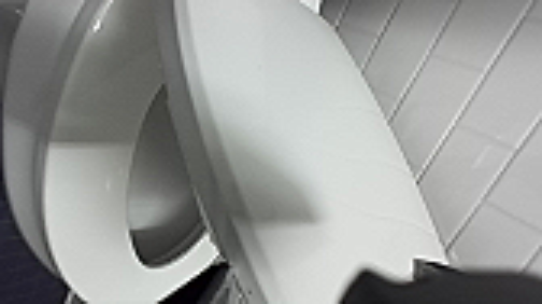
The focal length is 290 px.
What is the true 3D distance from the spot at (95, 56) to the spot at (127, 153) in m? Digits only. 0.092
The spot at (414, 43) — depth in m? Digits only. 0.525
Is the spot at (37, 137) or is the spot at (127, 153) the farther one from the camera? spot at (127, 153)
